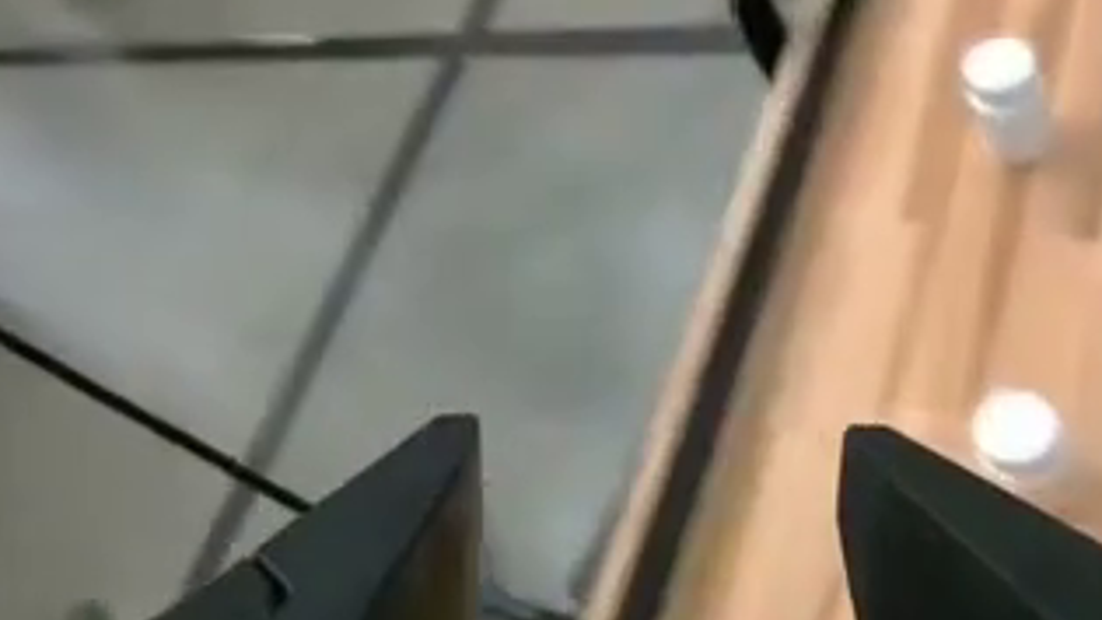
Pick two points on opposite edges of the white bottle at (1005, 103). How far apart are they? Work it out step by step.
True size ≈ 7.4 cm
Edges: (992, 38), (1018, 161)
Size in the image = √((1018 - 992)² + (161 - 38)²) = 126 px
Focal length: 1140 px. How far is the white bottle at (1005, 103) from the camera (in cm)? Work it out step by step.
Distance = focal length · true size / size in the image = 1140 · 7.4 / 126 = 67.0 cm
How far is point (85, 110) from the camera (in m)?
3.087
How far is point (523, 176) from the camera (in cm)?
213.9
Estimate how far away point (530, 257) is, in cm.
201.9
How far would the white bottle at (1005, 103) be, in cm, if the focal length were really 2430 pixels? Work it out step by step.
Distance = focal length · true size / size in the image = 2430 · 7.4 / 126 = 142.7 cm
